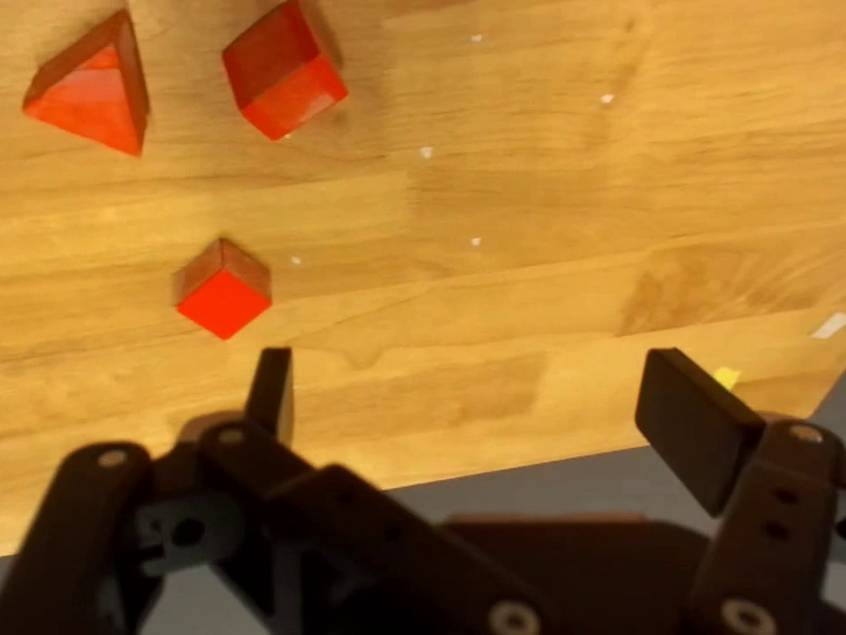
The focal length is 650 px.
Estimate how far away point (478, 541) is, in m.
0.090
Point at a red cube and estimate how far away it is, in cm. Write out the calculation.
Position in the image: (285, 80)
Edge pixels: (236, 99), (320, 46)
Size in pixels = sqrt((320 - 236)^2 + (99 - 46)^2) = 99 px
Physical size: about 4.0 cm
Distance = focal length * physical size / size in pixels = 650 * 4.0 / 99 = 26.3 cm
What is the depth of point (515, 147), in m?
0.341
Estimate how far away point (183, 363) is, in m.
0.404
